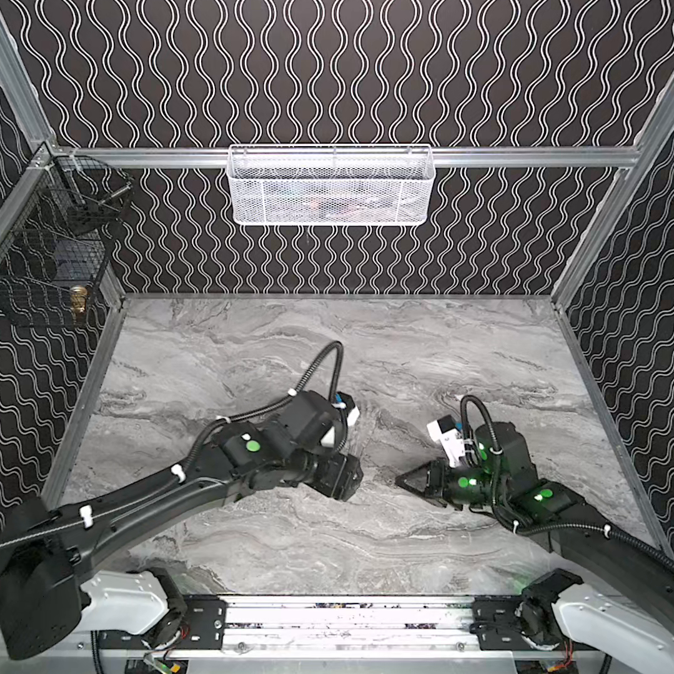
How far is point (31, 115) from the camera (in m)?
0.863
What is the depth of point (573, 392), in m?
1.048
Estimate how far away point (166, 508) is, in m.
0.472
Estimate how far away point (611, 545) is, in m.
0.535
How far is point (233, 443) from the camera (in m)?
0.552
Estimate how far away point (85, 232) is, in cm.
93.9
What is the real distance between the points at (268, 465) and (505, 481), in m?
0.336
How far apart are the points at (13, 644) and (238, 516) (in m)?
0.486
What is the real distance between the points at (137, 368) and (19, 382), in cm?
25.9
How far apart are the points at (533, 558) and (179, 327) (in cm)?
90.3
